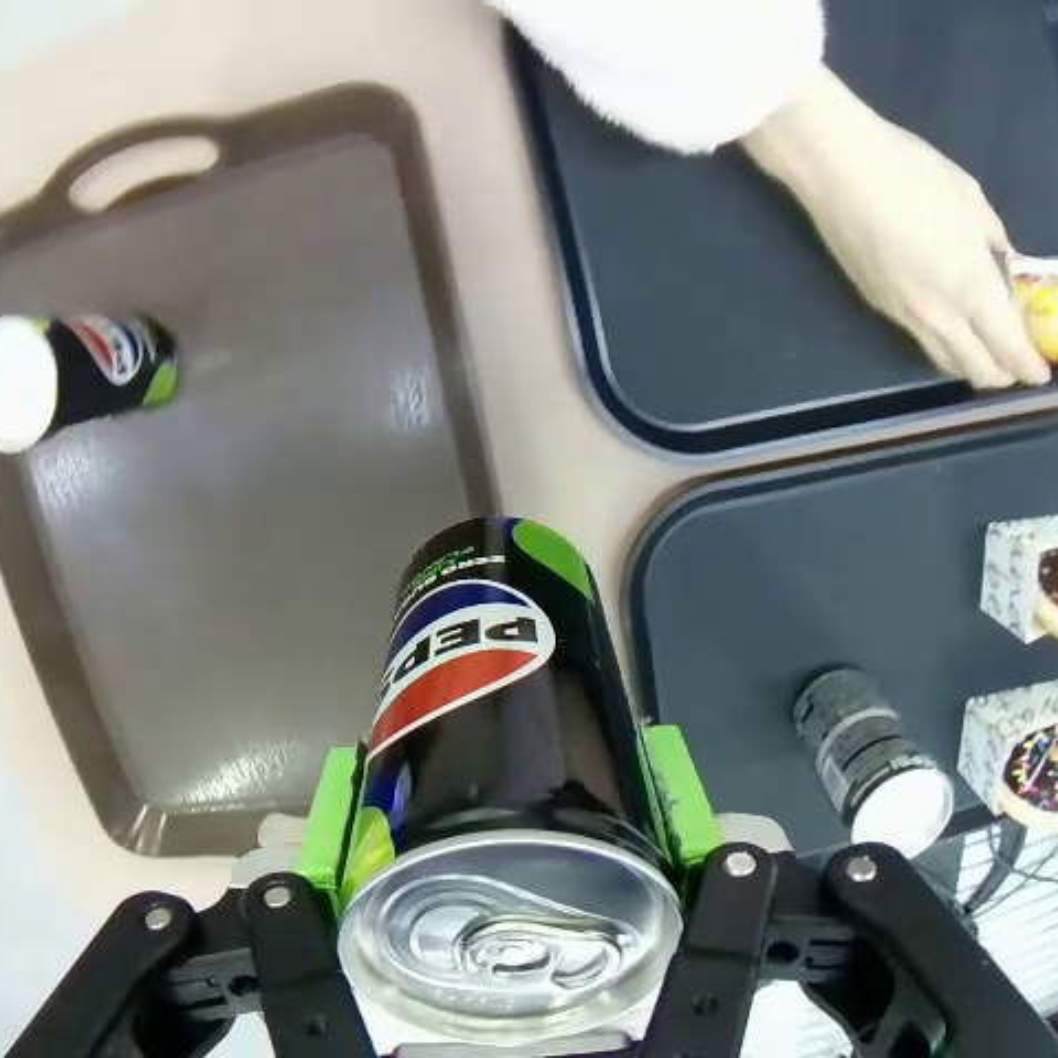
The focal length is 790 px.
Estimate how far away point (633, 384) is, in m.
0.374
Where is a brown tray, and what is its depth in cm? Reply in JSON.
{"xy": [206, 549], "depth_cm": 41.6}
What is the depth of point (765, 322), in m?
0.358
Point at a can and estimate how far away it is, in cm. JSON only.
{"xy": [510, 898], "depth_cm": 9.7}
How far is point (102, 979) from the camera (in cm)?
8.0
